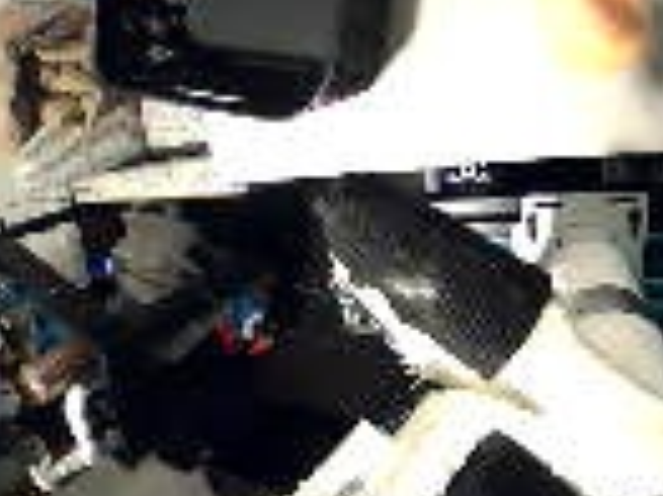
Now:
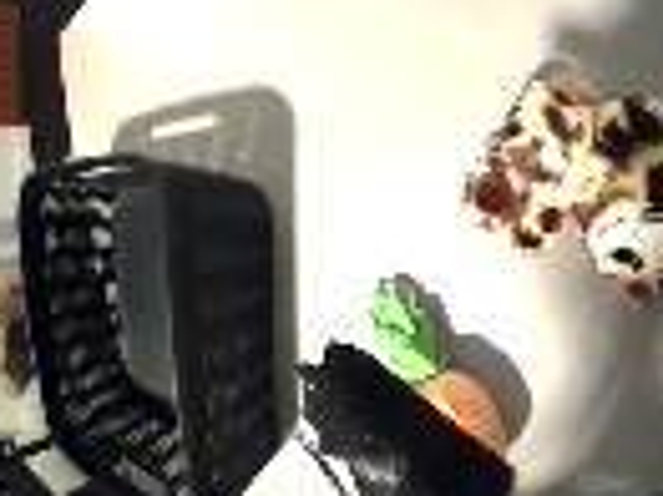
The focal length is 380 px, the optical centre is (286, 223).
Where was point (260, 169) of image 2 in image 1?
out of view
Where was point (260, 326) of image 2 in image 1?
out of view
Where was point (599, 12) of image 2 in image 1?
out of view
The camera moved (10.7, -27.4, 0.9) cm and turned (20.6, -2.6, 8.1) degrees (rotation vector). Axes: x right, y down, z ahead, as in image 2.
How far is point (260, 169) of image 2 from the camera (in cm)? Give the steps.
Same point in image 1: out of view, so can't triangulate
Estimated depth ≈ 37.0 cm
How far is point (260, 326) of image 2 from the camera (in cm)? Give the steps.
Same point in image 1: out of view, so can't triangulate
Estimated depth ≈ 35.0 cm
